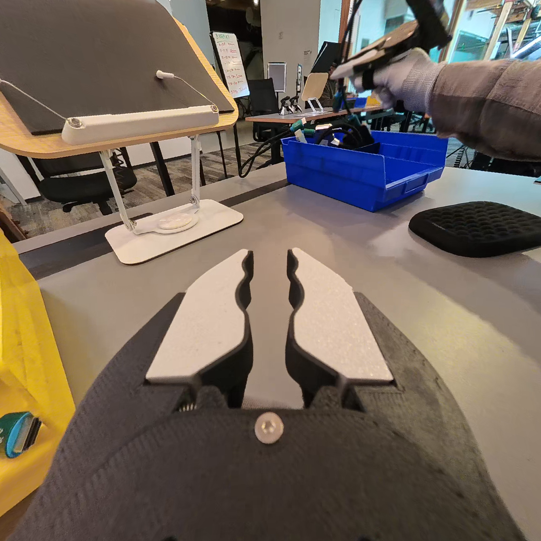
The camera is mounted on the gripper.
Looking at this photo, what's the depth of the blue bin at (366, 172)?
approximately 40.2 cm
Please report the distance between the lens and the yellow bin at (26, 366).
approximately 12.9 cm
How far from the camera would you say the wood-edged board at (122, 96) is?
approximately 30.1 cm
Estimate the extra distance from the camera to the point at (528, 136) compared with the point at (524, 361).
approximately 11.5 cm
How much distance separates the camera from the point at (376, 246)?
approximately 34.4 cm
